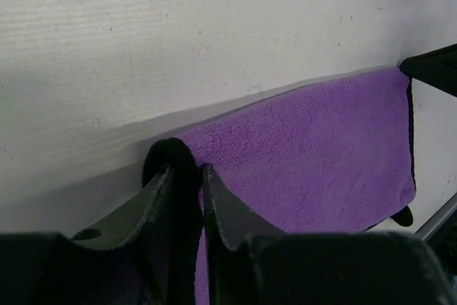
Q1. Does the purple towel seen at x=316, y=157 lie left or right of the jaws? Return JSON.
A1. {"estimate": "right"}

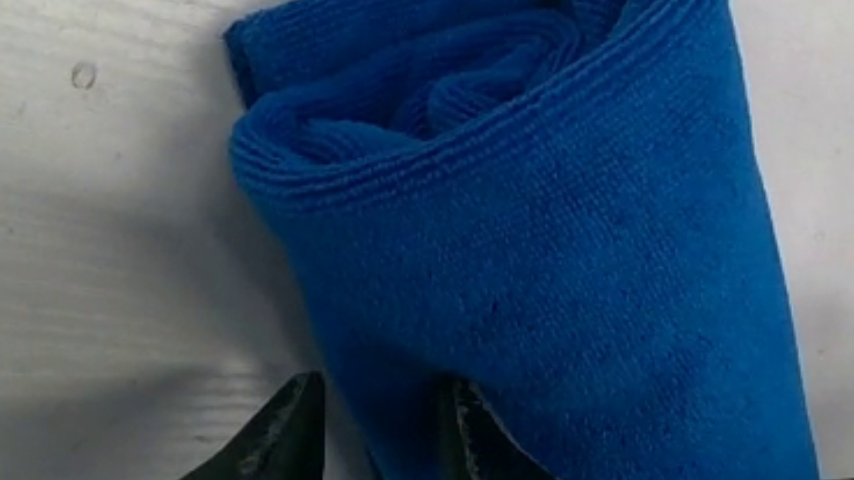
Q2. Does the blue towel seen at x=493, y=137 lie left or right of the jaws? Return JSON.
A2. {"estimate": "right"}

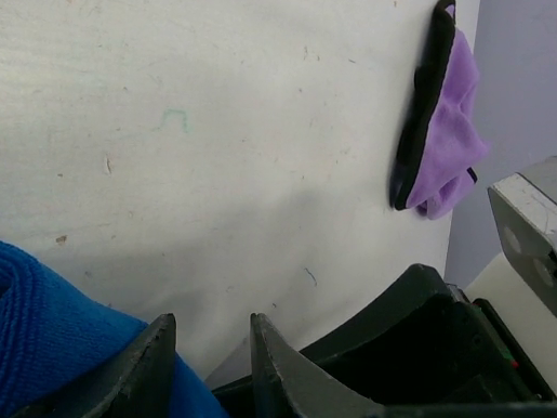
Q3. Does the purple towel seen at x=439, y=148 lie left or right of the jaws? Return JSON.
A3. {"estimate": "right"}

